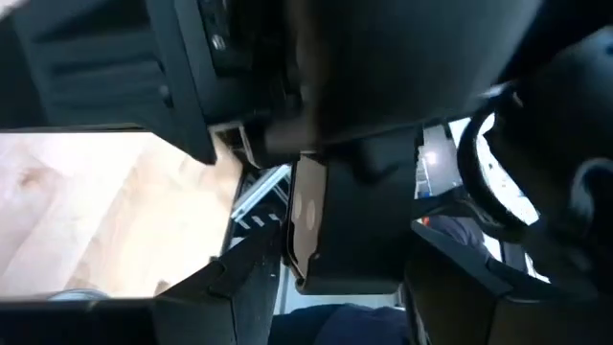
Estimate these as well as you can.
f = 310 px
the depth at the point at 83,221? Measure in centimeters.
approximately 29 cm
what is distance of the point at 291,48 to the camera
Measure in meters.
approximately 0.07 m
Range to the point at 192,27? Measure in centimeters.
approximately 8 cm
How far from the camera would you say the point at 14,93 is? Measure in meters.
approximately 0.08 m
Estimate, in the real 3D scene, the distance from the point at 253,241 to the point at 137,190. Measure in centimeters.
approximately 31 cm
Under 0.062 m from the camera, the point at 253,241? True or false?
false
